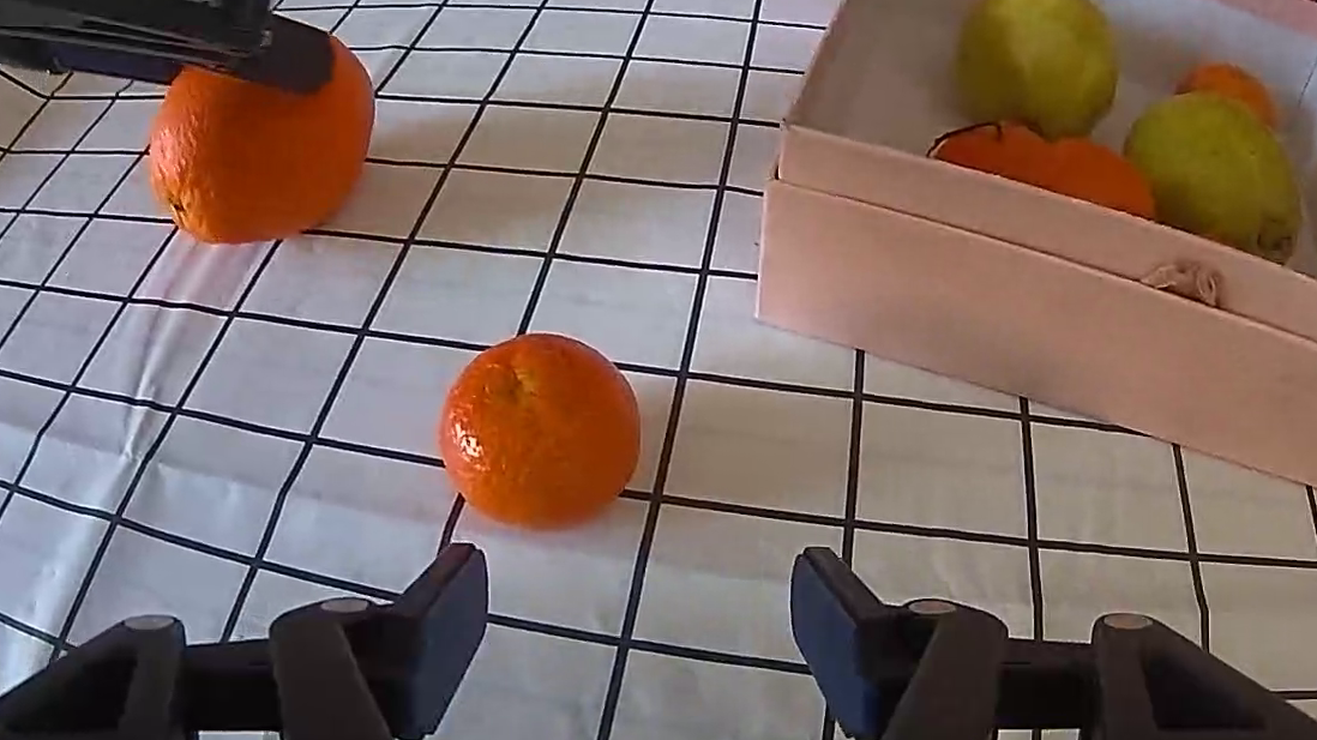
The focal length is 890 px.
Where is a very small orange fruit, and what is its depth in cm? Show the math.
Position in the image: (541, 419)
Edges: (438, 430), (638, 430)
Size in the image = 638 - 438 = 200 px
Real size: about 4.6 cm
Distance = focal length * real size / size in the image = 890 * 4.6 / 200 = 20.5 cm
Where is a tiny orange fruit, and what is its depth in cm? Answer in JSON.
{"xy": [1221, 78], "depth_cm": 27.7}
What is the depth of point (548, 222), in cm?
28.3
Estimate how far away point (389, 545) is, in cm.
21.1
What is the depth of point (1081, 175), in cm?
20.5
